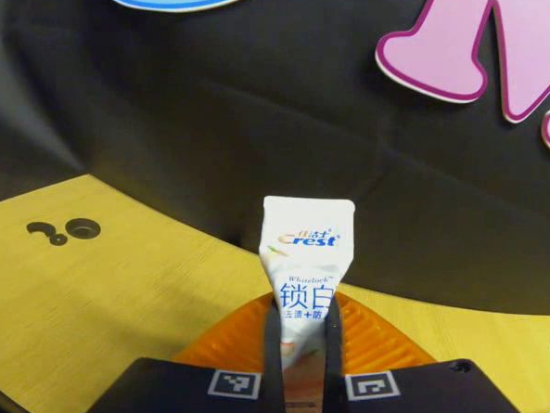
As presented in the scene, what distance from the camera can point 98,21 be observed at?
272mm

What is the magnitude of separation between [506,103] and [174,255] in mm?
432

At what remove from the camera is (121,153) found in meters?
0.382

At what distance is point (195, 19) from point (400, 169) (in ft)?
0.930

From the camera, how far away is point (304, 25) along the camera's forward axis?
22.8 cm

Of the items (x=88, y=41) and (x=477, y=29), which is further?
(x=88, y=41)

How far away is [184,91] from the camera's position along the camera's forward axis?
0.301 m

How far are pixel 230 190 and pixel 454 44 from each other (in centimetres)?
30.8

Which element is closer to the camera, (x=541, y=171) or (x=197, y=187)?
(x=541, y=171)

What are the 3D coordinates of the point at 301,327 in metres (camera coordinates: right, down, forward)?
(0.010, 0.060, 0.120)

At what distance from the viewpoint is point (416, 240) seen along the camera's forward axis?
31.9 cm

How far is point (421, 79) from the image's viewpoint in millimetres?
222

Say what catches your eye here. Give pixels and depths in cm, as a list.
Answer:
- white toothpaste tube [306, 252]: 13.7 cm

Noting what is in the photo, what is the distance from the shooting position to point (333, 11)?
21.4 cm

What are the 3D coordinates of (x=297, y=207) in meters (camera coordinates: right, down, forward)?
(0.011, 0.001, 0.150)

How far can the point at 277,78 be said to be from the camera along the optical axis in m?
0.265

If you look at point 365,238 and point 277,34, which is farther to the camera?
point 365,238

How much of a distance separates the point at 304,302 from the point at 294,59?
24.1 cm
